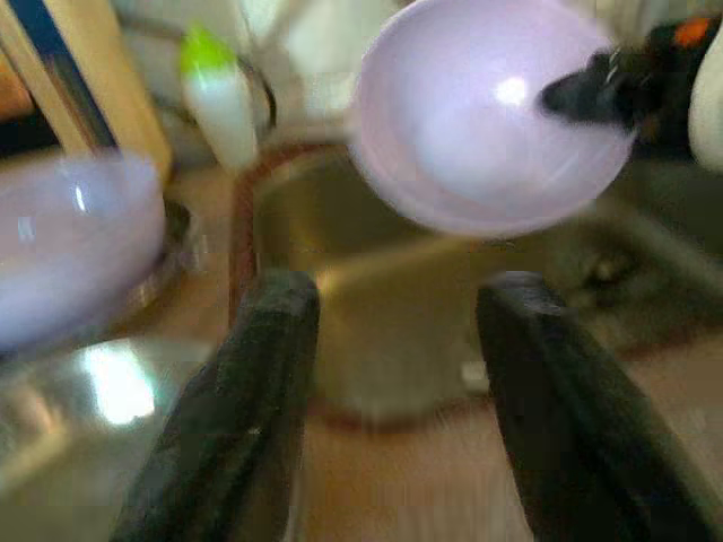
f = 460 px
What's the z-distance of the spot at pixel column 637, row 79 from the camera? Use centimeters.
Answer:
21.6 cm
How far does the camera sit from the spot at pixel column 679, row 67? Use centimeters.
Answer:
20.4 cm
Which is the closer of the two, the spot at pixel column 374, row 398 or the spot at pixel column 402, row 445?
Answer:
the spot at pixel column 402, row 445
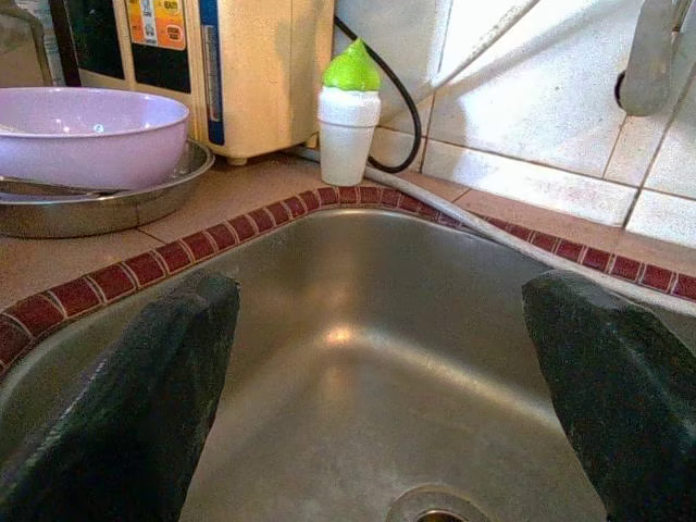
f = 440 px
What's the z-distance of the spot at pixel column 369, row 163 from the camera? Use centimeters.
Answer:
44.4 cm
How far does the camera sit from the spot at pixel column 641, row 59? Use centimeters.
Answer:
27.4 cm
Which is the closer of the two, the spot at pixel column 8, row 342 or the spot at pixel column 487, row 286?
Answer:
the spot at pixel column 8, row 342
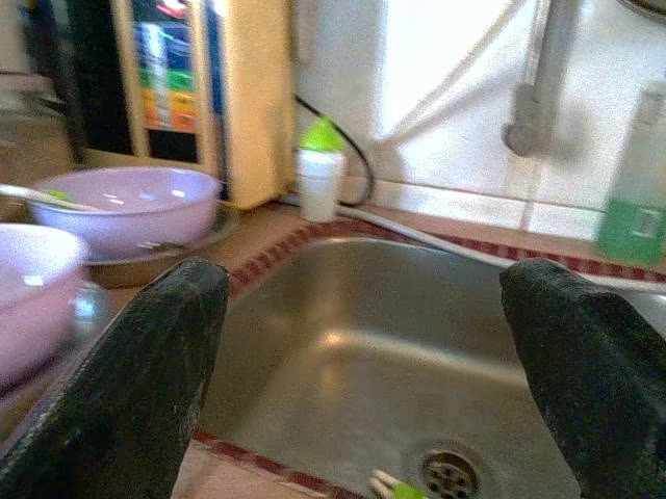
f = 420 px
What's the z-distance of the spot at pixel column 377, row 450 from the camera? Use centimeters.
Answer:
38.2 cm
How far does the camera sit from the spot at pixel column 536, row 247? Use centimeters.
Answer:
44.8 cm
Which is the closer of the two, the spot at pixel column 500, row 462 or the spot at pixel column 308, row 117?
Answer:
the spot at pixel column 500, row 462
